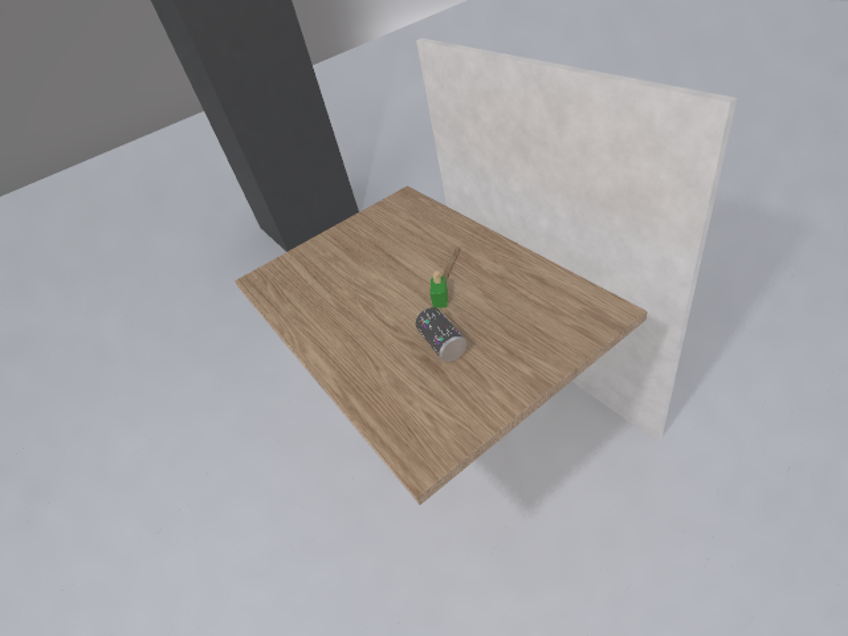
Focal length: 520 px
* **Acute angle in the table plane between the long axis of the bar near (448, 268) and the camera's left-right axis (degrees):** 72
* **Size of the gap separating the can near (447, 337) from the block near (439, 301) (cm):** 5.3
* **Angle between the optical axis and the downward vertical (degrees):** 47
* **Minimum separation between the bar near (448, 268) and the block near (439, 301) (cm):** 2.2
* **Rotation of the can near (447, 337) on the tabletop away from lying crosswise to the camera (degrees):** 63
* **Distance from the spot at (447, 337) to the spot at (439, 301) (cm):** 17.2
